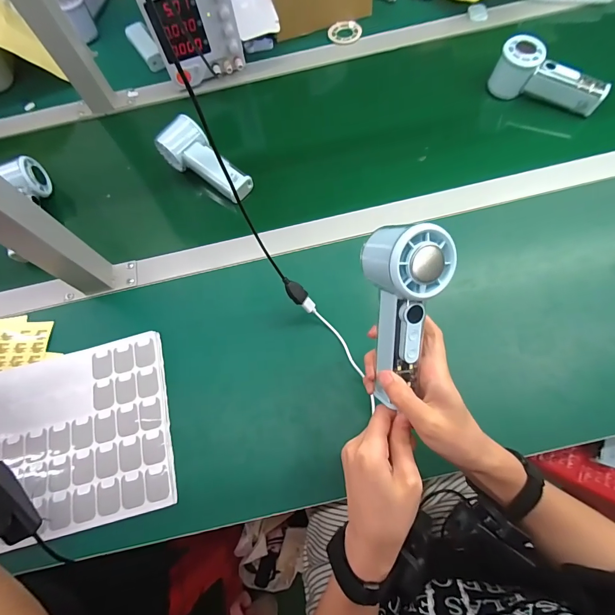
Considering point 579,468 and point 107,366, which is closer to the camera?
point 107,366

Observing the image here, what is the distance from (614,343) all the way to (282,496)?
0.414 m

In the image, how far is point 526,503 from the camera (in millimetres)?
306

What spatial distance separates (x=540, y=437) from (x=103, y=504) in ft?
1.501

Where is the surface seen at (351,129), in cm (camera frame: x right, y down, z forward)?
(10.4, -41.9, 83.0)

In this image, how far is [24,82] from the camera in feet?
2.187

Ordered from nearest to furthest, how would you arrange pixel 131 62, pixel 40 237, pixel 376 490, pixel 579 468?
pixel 376 490 → pixel 40 237 → pixel 579 468 → pixel 131 62

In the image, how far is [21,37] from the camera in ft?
1.937

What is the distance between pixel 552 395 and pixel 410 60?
69.4cm

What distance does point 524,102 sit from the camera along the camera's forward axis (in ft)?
1.841

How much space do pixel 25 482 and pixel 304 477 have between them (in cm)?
29.9

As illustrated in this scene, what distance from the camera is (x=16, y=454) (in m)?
0.396

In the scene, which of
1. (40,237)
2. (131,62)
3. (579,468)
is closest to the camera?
(40,237)

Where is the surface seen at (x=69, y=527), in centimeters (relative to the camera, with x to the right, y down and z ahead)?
(-24.0, 22.2, 35.6)

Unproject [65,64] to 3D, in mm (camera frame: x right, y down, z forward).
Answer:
(-361, -362, 526)

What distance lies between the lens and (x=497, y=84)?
54.6cm

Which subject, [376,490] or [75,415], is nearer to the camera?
[376,490]

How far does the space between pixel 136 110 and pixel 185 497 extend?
2.077 feet

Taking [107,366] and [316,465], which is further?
[107,366]

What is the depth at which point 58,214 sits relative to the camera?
0.576 m

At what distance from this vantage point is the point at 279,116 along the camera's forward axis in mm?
783

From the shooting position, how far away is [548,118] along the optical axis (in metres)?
0.562

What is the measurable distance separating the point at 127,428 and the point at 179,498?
98mm
